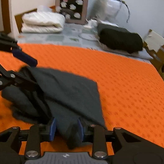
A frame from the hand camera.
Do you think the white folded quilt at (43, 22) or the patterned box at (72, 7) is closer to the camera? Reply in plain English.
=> It looks like the white folded quilt is nearer.
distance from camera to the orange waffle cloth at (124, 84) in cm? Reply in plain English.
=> Somewhere near 37.8 centimetres.
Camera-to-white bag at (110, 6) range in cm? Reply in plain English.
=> It's about 71.5 centimetres away.
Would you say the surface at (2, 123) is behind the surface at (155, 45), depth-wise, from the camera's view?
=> No.
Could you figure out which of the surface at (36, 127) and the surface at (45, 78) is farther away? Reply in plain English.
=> The surface at (45, 78) is further.
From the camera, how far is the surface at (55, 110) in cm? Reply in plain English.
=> 18.0 centimetres, roughly.
